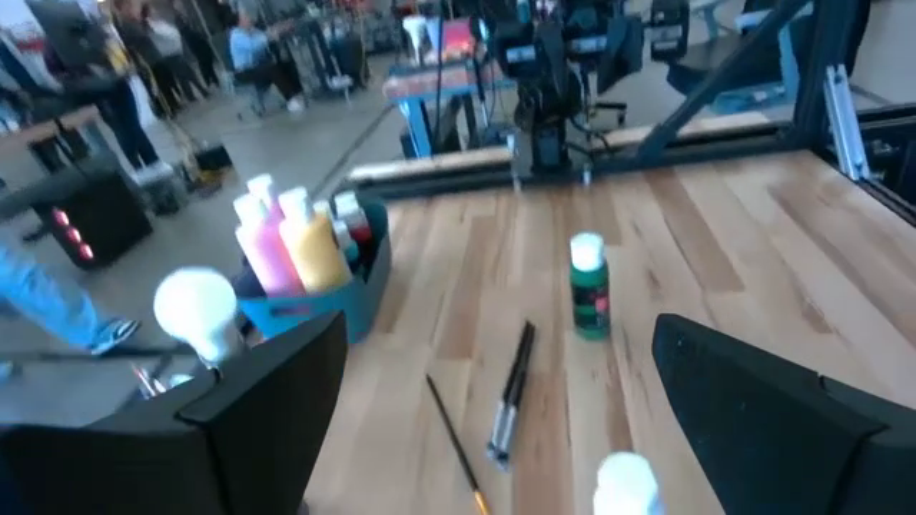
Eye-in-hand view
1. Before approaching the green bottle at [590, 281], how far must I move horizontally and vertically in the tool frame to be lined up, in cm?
10.0 centimeters right; 9.6 centimeters down
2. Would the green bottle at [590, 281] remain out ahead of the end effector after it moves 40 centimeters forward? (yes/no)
no
